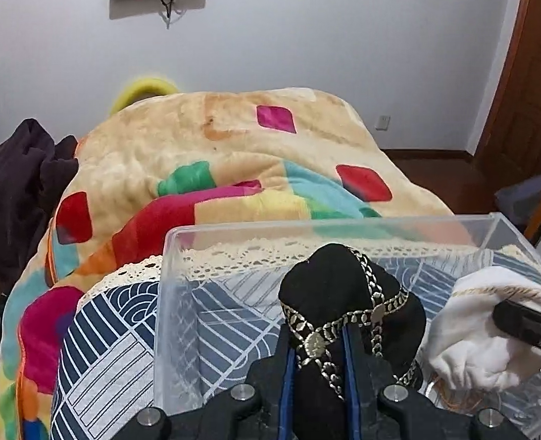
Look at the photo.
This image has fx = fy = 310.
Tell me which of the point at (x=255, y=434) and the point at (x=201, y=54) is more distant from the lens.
The point at (x=201, y=54) is the farther one.
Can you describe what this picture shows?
A black gripper is over a clear plastic container with a black cloth item with gold-coloured trim and a white cloth item, in front of a colourful piece of fabric in a room.
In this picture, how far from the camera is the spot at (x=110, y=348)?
Approximately 18.3 centimetres.
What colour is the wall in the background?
Light grey
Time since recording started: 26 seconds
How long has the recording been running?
The recording has been running for 26 seconds.
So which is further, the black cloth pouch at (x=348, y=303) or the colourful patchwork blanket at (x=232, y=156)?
The colourful patchwork blanket, it's more distant.
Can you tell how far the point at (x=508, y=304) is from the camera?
The camera is 12.4 centimetres from the point at (x=508, y=304).
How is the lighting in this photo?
Bright and fairly even
